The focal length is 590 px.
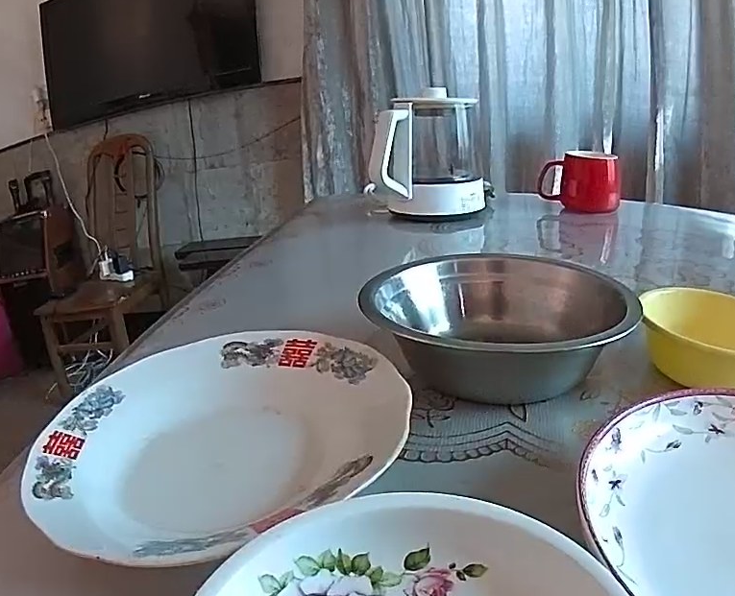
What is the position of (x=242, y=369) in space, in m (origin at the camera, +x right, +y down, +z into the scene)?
(-0.075, 0.042, 0.351)

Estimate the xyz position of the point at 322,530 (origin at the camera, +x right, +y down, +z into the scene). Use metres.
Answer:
(-0.017, 0.081, 0.196)

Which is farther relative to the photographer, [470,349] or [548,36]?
[548,36]

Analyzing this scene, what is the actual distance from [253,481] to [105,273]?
7.140 feet

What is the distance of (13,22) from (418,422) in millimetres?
2826

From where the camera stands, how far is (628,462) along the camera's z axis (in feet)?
0.844

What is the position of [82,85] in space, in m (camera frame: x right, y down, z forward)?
(-1.183, -0.966, 2.190)

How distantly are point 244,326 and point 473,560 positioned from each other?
33.1 cm

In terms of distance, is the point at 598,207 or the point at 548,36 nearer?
the point at 598,207

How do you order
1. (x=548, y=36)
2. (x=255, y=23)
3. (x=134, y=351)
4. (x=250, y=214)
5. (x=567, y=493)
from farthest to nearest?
(x=250, y=214) > (x=255, y=23) > (x=548, y=36) > (x=134, y=351) > (x=567, y=493)

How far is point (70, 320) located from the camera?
2.012 m

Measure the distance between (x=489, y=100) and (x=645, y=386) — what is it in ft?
5.638

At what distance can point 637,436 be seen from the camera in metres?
0.268

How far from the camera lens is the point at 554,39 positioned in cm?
176.4

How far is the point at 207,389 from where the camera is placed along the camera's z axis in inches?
13.51

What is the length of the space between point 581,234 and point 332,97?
4.884 feet

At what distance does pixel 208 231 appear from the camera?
7.726ft

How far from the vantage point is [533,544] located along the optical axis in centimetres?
18.5

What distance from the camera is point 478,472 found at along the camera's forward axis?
28.0 centimetres

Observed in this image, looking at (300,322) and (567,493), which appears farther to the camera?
(300,322)

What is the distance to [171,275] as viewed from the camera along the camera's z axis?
2.338m

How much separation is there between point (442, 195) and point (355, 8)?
1429 mm

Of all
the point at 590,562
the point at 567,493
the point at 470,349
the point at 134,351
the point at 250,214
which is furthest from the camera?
the point at 250,214
